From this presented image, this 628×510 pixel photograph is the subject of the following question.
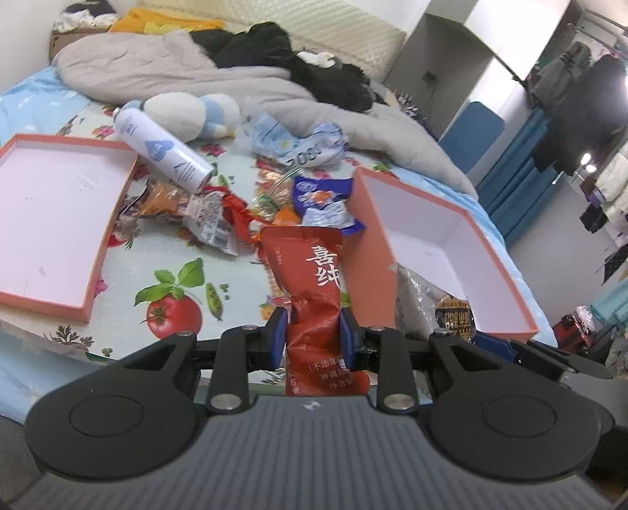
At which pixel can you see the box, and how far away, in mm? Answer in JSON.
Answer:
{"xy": [506, 314], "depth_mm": 457}

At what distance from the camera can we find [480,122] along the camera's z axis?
161.1 centimetres

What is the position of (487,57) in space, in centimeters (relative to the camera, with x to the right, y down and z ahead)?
(119.6, -130.5, 145.2)

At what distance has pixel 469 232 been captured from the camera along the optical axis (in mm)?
600

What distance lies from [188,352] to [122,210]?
0.404 metres

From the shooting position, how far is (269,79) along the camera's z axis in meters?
0.757

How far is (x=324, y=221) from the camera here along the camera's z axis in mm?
449

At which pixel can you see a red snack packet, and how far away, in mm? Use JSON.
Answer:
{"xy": [310, 283], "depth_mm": 159}

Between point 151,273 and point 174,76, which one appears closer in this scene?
point 151,273

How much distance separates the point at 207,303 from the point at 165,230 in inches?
5.40

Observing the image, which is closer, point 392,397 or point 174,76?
point 392,397

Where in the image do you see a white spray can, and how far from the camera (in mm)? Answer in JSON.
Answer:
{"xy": [161, 147], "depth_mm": 413}

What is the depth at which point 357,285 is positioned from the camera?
433 mm

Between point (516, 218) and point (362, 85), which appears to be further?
point (516, 218)

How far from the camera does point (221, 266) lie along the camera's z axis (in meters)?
0.397

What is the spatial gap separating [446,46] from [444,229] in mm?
1989

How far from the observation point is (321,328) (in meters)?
0.139

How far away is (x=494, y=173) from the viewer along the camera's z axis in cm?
221.2

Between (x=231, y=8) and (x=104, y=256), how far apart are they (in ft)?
6.044

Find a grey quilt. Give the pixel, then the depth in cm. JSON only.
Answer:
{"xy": [169, 67], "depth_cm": 71.5}

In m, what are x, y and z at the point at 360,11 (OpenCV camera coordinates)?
(0.319, -1.599, 1.507)
